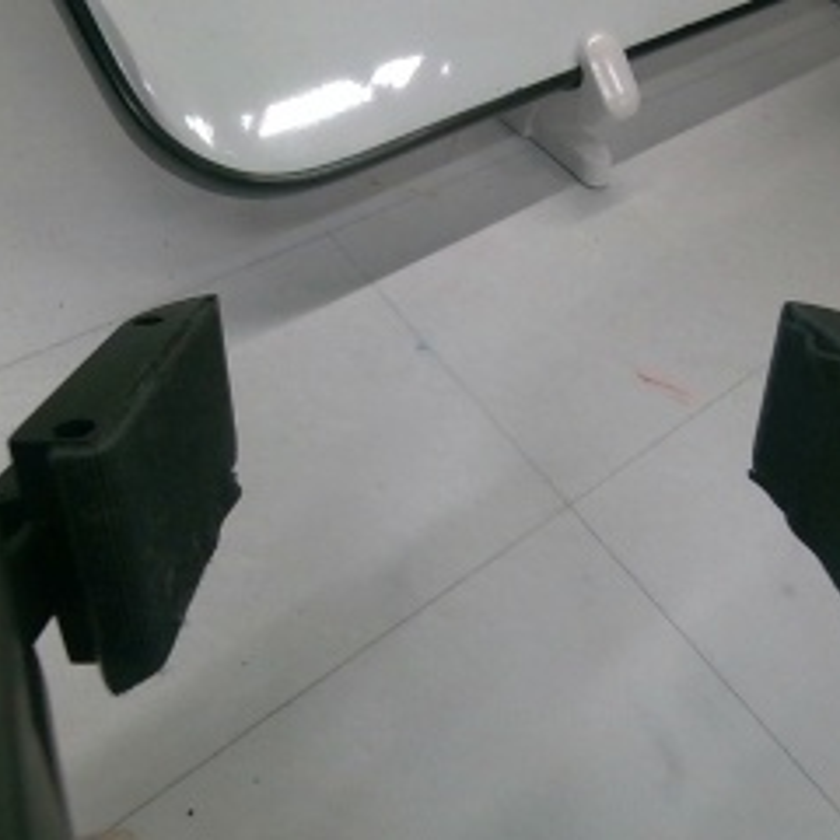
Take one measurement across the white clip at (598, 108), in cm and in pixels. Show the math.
True span ≈ 3.3 cm
Edge pixels: (549, 156), (633, 76)
Apparent span = √((633 - 549)² + (156 - 76)²) = 116 px
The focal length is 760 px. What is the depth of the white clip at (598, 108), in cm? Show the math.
Distance from the camera = focal length · true span / apparent span = 760 · 3.3 / 116 = 21.6 cm
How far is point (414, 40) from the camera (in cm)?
17.0
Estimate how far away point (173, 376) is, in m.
0.09
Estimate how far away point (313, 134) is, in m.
0.16
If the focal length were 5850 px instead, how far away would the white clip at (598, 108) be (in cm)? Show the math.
Distance from the camera = focal length · true span / apparent span = 5850 · 3.3 / 116 = 166.4 cm
